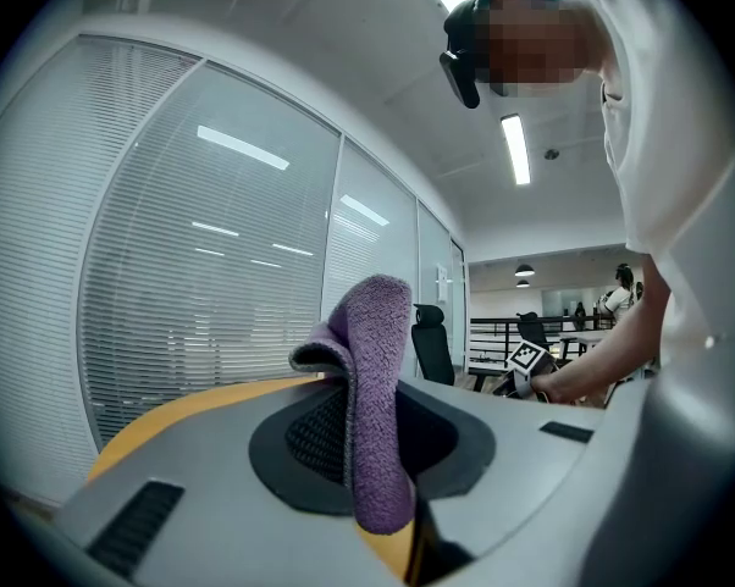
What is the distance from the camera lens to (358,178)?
1250 millimetres

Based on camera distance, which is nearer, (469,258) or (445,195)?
(445,195)

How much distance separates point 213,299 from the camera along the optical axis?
609mm

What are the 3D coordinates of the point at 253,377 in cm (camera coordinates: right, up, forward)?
(-50.7, -38.3, 70.9)

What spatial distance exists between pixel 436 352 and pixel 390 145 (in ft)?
6.68

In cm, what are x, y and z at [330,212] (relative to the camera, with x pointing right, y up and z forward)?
(-22.7, 49.3, 105.3)

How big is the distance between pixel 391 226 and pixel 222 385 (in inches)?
61.62

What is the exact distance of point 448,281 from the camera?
8.261ft

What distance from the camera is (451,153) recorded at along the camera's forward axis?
233.3 cm

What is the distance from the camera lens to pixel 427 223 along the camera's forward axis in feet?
6.92

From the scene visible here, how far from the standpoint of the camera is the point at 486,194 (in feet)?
10.17

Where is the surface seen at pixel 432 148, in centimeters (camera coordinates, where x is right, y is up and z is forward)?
(102.7, 224.1, 230.2)

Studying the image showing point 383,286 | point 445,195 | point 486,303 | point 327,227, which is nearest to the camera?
point 383,286

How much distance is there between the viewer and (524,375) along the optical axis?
0.923 feet

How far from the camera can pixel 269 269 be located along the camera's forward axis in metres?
0.79

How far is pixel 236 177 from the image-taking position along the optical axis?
65.4cm

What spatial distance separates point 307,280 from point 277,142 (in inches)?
32.19

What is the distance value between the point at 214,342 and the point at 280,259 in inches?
18.66

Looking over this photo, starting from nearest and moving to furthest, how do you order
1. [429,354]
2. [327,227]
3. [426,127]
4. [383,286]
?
[383,286]
[327,227]
[429,354]
[426,127]

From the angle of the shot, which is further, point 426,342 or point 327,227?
point 426,342

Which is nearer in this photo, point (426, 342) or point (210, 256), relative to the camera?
point (210, 256)

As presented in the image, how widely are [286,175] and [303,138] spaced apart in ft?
1.11

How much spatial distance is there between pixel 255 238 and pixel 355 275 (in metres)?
0.65
